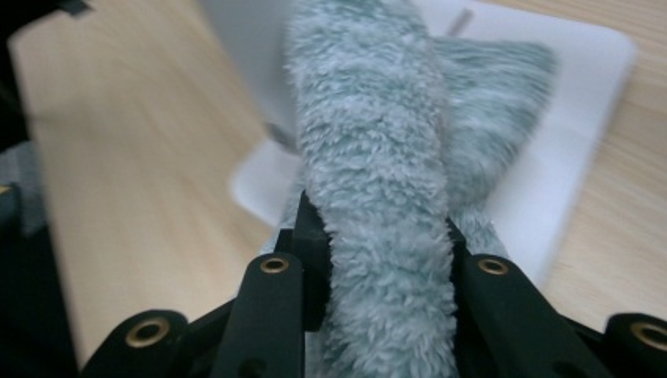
the cloth at (370, 158) range from camera: 7.7 centimeters
point-to-point distance point (532, 147)–the cloth at (370, 158): 11.0 centimeters
nearest pick (point (434, 361), point (532, 147)): point (434, 361)
camera proximity point (392, 317) vs point (482, 145): point (392, 317)
point (387, 181) camera distance: 7.5 centimeters
